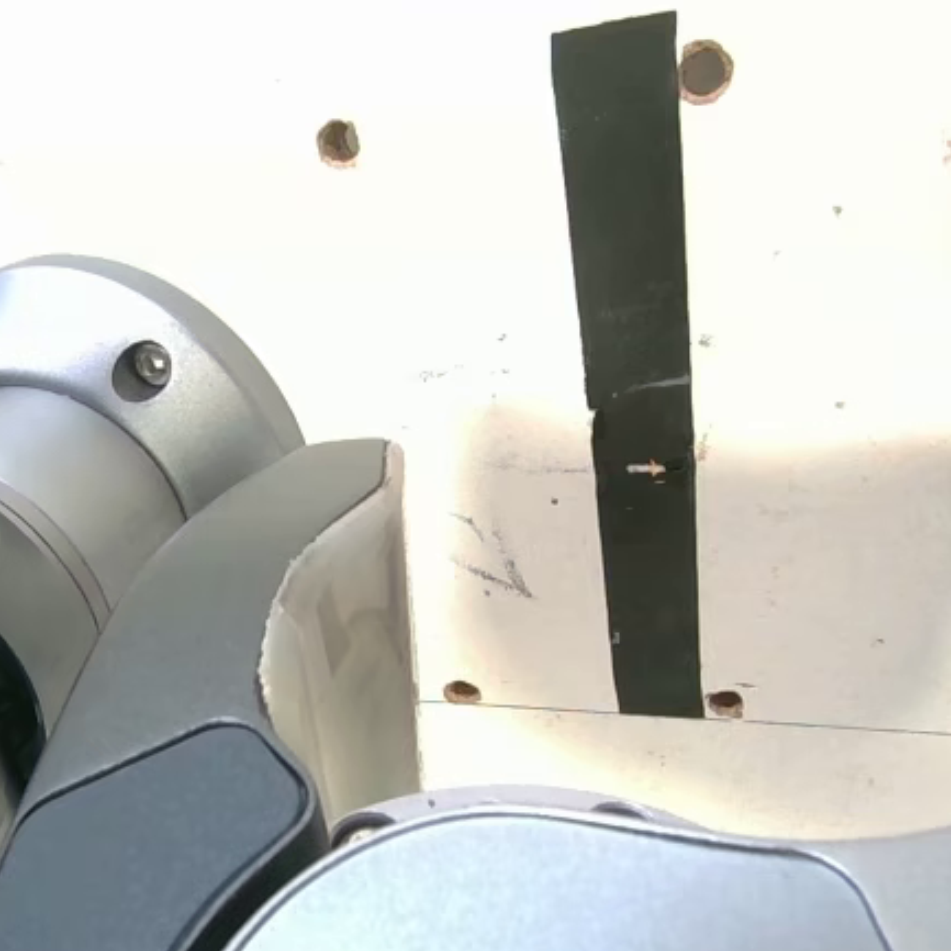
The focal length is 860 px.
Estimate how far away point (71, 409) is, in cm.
17.5
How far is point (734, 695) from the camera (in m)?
0.200
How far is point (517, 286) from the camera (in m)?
0.164
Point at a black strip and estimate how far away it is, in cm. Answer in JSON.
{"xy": [613, 71], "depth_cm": 14.0}
